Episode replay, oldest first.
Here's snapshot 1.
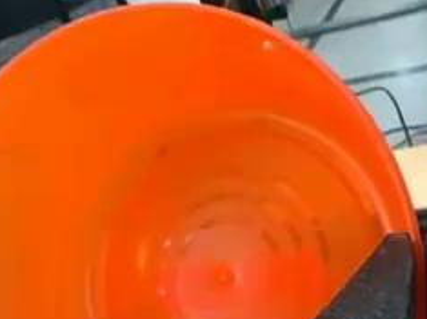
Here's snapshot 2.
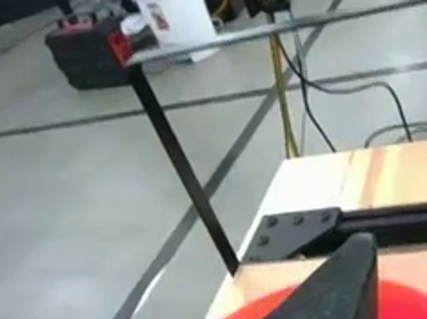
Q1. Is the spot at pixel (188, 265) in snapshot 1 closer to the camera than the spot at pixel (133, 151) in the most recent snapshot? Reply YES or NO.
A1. YES

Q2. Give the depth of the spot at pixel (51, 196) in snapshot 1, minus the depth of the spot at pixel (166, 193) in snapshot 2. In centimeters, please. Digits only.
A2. -234.1

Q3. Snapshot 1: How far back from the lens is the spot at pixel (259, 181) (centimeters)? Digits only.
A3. 14.8

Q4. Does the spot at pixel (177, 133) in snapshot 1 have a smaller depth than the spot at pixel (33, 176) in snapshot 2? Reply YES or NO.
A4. YES

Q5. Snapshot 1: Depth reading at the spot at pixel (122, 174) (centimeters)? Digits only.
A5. 15.8

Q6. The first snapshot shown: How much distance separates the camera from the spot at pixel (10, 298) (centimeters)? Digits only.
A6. 15.4

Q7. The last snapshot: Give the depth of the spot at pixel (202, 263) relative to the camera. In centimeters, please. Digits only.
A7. 199.2

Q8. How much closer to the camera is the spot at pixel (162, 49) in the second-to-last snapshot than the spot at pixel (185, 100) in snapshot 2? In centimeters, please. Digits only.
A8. 313.5

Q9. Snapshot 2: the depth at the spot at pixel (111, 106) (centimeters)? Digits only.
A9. 358.7

